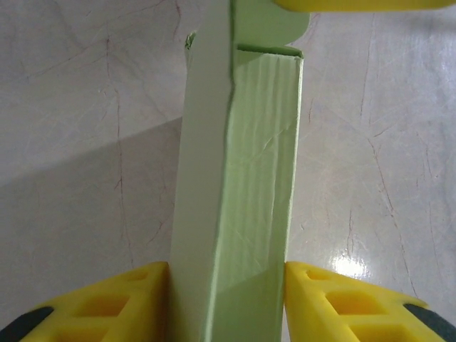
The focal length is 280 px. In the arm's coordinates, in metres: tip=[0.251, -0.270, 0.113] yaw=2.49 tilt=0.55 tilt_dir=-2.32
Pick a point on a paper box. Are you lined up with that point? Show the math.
Paper box: at (242, 178)
Spot straight below the gripper: (226, 277)
Error right in the picture ≈ 0.004 m
Error up in the picture ≈ 0.032 m
Picture right, in the arm's axes = (cos(yaw), sin(yaw)) = (cos(2.49), sin(2.49)) = (-0.795, 0.606)
Picture up, in the arm's axes = (-sin(yaw), cos(yaw)) = (-0.606, -0.795)
Move = error right * picture right + error up * picture up = 0.004 * (-0.795, 0.606) + 0.032 * (-0.606, -0.795) = (-0.023, -0.023) m
Target = tip + move = (0.251, -0.270) + (-0.023, -0.023) = (0.228, -0.293) m
Length of the move = sqrt((-0.023)^2 + (-0.023)^2) = 0.033 m
Lined up (within 0.02 m)? 0.033 >= 0.02, so no
